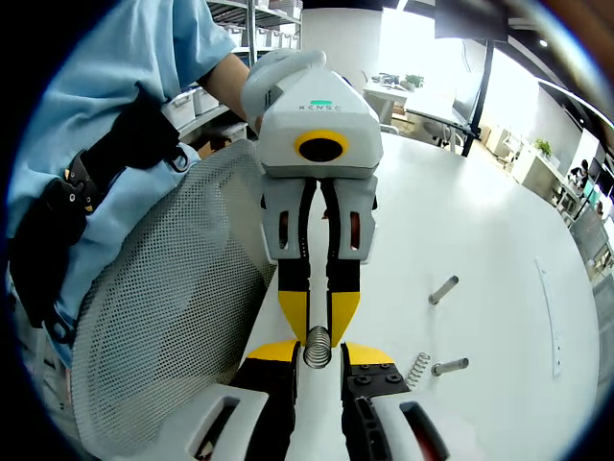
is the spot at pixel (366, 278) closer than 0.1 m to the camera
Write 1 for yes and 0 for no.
0
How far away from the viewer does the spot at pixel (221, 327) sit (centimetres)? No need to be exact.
23 cm.
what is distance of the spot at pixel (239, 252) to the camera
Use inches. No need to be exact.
That's 11 in.
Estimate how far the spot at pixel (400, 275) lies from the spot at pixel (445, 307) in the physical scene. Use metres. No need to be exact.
Best guess: 0.08 m.
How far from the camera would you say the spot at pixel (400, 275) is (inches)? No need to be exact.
Roughly 11 in from the viewpoint.
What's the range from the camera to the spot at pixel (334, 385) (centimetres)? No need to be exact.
Roughly 18 cm.
